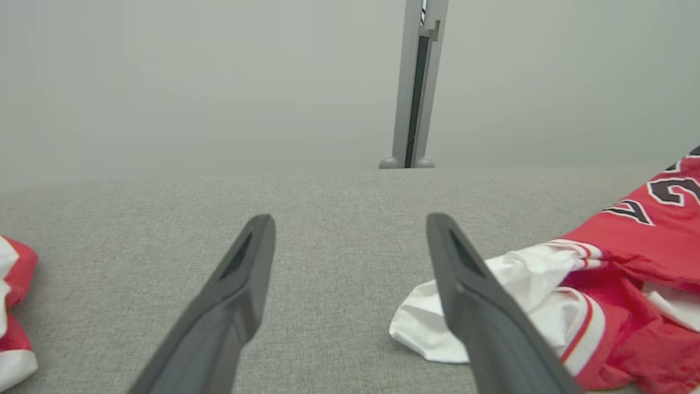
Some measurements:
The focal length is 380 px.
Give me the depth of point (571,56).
around 27.9in

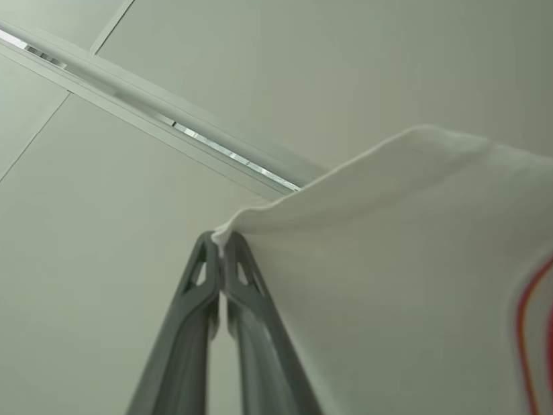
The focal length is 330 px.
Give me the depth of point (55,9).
around 20.7in

